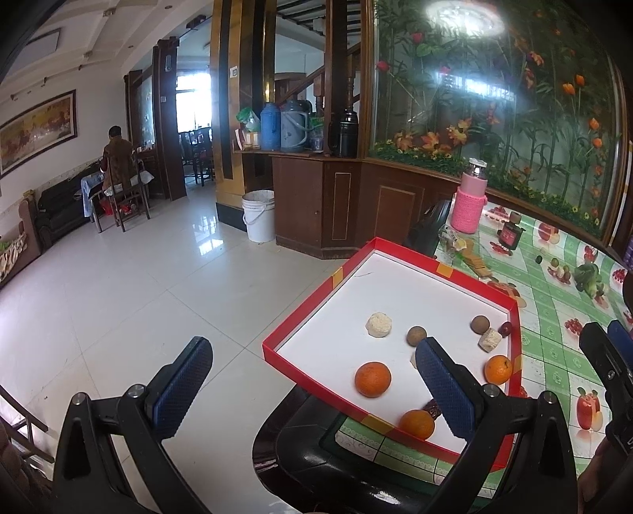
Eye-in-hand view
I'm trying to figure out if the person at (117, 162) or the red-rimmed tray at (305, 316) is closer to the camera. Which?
red-rimmed tray
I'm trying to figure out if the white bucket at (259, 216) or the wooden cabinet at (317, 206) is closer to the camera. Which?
wooden cabinet
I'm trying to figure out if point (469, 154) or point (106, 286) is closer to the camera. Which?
point (469, 154)
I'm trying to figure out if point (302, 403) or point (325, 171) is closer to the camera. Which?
point (302, 403)
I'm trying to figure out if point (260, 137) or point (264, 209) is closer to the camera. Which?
point (260, 137)
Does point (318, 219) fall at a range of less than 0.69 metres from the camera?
No.
